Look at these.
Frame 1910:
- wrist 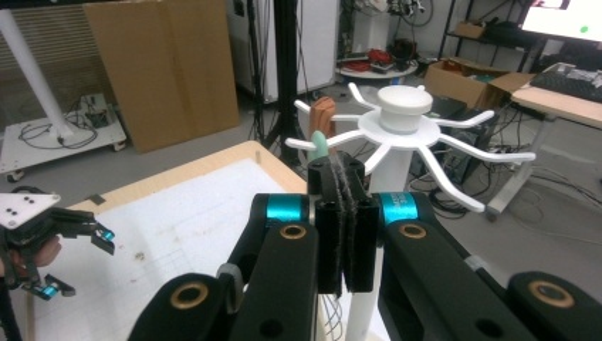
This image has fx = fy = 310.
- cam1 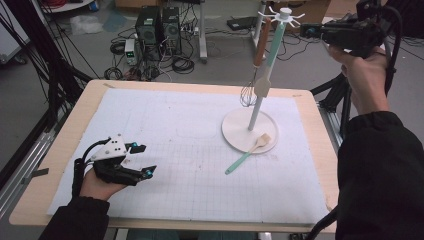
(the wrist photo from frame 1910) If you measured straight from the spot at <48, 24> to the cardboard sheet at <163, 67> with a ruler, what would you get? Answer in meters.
Looks like 1.09 meters.
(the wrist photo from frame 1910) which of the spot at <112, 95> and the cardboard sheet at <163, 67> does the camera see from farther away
That's the spot at <112, 95>.
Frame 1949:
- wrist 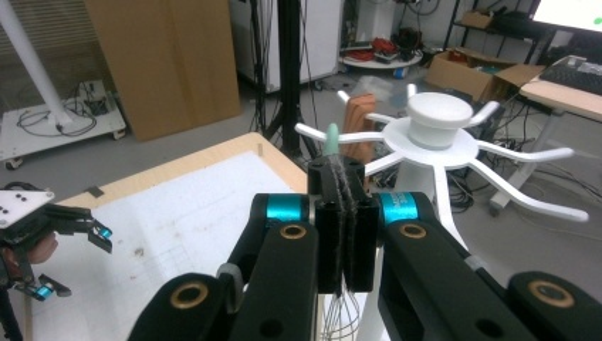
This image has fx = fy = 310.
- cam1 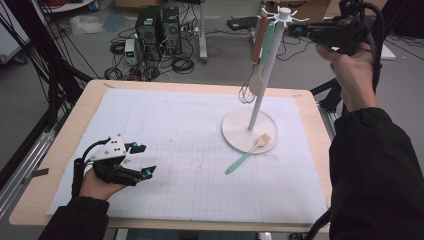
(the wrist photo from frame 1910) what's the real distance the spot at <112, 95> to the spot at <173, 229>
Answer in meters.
Roughly 2.31 meters in a straight line.
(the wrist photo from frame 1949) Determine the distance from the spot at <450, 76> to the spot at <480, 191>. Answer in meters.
It comes to 1.19 meters.
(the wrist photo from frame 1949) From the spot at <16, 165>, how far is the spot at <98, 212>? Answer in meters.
Somewhere around 1.67 meters.
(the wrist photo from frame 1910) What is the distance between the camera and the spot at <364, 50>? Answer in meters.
Somewhere near 3.06 meters.
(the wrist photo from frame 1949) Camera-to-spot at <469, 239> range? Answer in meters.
Depth: 1.42 meters.
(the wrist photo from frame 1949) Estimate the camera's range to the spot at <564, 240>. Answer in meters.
Roughly 1.40 meters.
